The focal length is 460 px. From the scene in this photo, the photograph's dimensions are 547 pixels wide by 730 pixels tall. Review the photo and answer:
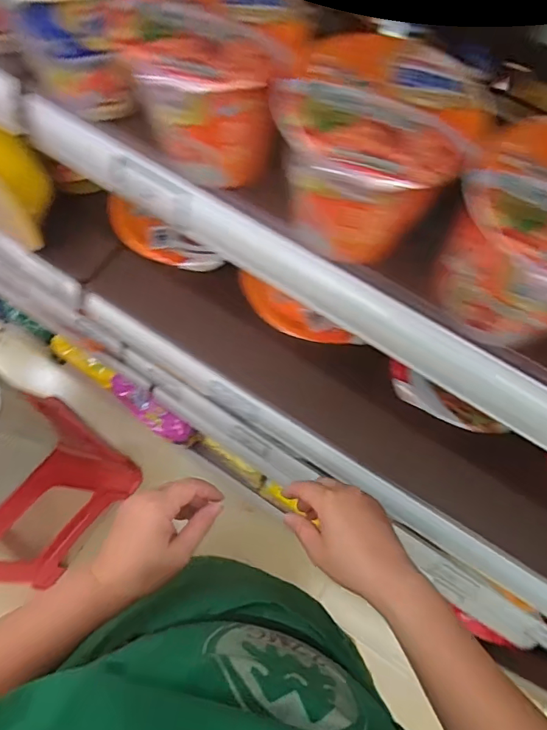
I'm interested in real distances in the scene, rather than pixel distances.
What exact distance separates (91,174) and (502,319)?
13.36 inches

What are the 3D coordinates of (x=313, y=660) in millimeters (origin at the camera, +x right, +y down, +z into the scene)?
(26, 195, 306)

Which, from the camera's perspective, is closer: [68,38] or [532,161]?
[532,161]

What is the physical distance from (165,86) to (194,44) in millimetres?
35

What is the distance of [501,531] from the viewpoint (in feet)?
2.132

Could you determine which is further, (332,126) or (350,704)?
(350,704)

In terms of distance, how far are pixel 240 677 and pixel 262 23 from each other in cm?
37.3

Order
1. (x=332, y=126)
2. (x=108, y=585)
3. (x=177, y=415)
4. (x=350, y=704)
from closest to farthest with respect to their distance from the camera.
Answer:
(x=332, y=126) < (x=350, y=704) < (x=108, y=585) < (x=177, y=415)

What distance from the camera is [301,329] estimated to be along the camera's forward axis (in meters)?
0.526

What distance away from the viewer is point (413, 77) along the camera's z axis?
0.261 meters

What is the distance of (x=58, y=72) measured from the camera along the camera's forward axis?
1.062 feet

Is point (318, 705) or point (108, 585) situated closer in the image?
point (318, 705)

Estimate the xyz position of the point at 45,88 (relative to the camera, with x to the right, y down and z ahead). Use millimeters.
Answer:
(-172, -209, 349)

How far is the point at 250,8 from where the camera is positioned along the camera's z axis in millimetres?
272

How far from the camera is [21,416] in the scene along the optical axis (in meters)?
0.813

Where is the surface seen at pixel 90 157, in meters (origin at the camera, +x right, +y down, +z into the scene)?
(-0.149, -0.169, 0.377)

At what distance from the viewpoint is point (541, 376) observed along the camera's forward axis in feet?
0.980

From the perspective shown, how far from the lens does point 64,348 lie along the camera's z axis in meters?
1.173

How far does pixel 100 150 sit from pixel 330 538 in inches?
14.29

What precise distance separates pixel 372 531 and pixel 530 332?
198 mm

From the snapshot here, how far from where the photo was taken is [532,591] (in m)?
0.521

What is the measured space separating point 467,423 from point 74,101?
469mm

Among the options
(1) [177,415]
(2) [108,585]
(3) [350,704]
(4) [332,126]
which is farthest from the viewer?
(1) [177,415]
